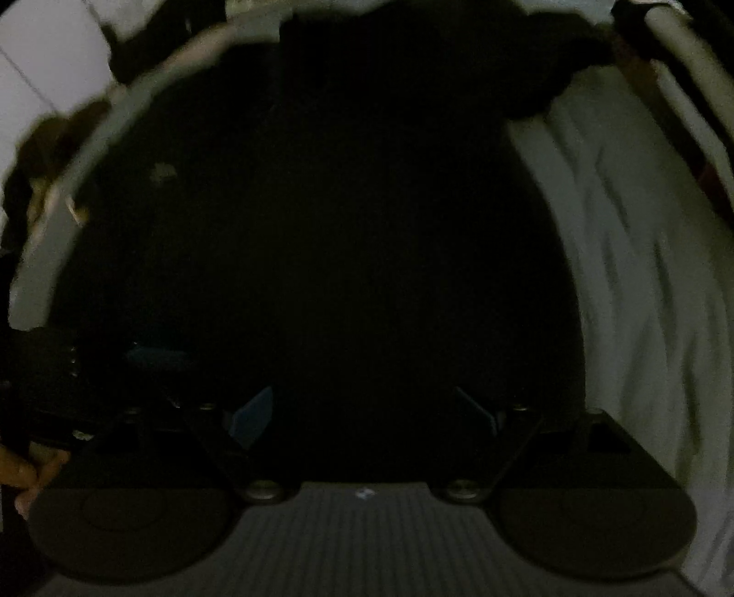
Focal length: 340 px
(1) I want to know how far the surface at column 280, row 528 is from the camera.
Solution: 47 mm from the camera.
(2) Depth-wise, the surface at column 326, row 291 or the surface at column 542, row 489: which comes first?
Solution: Looks like the surface at column 542, row 489.
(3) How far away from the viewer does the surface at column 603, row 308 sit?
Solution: About 176 mm.
